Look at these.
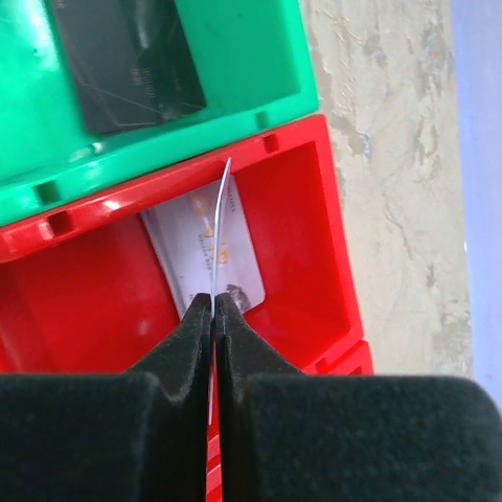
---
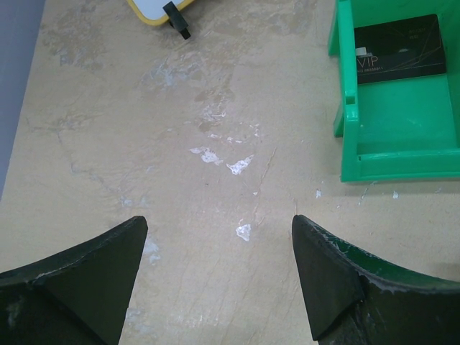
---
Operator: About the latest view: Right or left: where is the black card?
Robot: right
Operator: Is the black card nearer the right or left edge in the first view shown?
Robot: left
